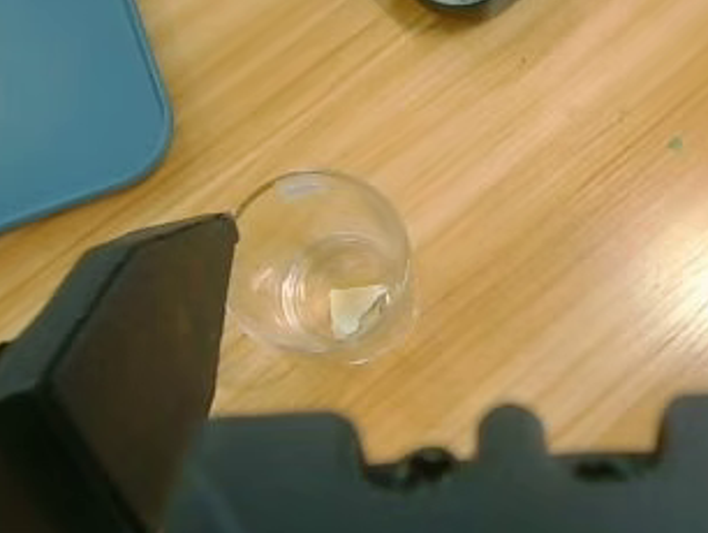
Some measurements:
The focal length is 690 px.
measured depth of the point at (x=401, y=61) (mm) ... 370
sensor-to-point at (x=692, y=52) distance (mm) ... 345
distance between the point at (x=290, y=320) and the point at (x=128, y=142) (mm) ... 125
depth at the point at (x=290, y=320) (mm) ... 349
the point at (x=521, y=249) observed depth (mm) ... 338
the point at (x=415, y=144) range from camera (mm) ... 359
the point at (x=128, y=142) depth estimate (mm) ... 379
